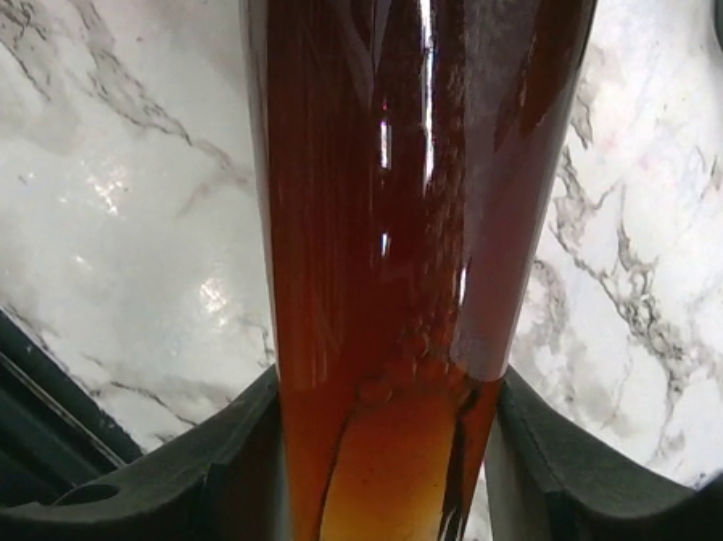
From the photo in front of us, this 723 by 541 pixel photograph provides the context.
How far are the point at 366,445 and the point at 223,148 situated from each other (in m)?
0.135

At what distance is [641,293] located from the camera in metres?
0.272

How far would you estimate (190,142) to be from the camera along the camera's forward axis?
21.1cm

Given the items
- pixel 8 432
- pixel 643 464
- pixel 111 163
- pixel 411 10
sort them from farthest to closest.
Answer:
1. pixel 643 464
2. pixel 8 432
3. pixel 111 163
4. pixel 411 10

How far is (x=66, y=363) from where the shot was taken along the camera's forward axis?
0.227 m

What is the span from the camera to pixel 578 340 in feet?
0.898

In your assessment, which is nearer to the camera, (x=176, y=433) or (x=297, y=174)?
(x=297, y=174)

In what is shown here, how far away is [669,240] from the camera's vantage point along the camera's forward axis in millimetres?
266

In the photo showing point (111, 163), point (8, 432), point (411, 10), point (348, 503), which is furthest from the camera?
point (8, 432)

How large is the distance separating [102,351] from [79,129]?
7.6 centimetres

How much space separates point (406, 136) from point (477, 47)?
15mm

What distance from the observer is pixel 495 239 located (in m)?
0.096

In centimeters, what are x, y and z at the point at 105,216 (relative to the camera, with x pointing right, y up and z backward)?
(-8.2, 1.7, -21.3)

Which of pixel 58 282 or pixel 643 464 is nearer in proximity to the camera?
pixel 58 282

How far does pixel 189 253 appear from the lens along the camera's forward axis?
0.223 meters

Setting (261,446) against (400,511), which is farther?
(400,511)

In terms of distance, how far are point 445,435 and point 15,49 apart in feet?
0.555

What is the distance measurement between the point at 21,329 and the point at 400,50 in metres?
0.185

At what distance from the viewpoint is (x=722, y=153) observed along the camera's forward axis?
0.842ft

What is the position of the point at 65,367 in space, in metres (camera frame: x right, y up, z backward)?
(-0.102, -0.034, -0.228)

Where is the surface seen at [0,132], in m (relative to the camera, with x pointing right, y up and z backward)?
(-0.107, 0.041, -0.199)

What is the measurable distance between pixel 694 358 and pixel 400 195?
0.857 ft

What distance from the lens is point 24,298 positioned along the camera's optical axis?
217 mm
